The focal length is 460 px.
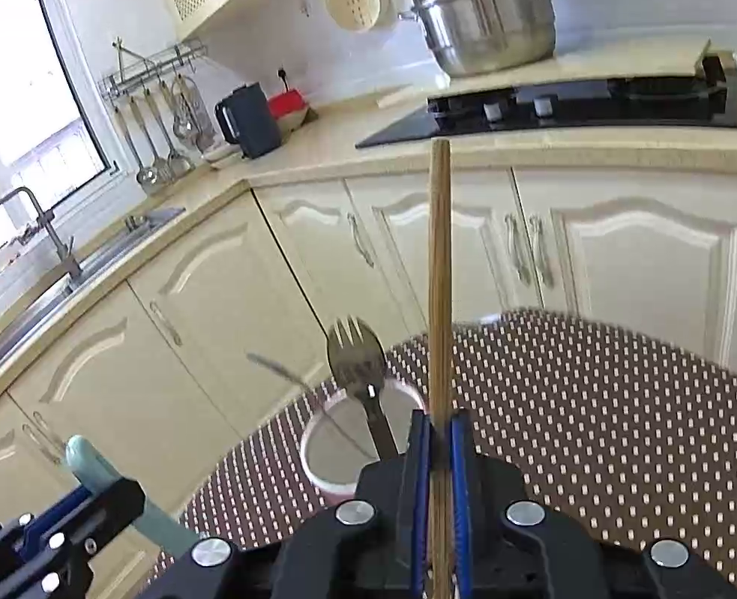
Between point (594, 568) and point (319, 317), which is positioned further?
point (319, 317)

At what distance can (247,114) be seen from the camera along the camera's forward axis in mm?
1350

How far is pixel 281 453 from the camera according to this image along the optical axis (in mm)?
422

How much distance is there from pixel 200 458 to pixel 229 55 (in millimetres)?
1505

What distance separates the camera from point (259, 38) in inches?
65.30

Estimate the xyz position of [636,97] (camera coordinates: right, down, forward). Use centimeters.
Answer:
(44.9, -35.6, 64.6)

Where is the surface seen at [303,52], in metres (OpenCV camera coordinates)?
(-0.277, -0.933, 1.575)

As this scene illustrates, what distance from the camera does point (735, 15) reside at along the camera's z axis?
24.42 inches

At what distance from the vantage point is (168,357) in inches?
45.17

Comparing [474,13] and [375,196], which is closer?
[474,13]

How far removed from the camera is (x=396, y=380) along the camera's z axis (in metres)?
0.28

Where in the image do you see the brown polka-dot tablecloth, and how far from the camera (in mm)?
[625, 445], 287 mm

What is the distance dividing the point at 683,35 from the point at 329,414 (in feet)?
3.58

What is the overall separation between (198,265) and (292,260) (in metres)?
0.29

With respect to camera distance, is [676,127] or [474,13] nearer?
[676,127]

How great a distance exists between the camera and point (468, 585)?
0.199 feet

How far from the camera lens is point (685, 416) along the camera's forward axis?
27.9cm

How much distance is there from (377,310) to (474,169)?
1.853ft

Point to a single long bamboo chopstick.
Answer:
(438, 295)
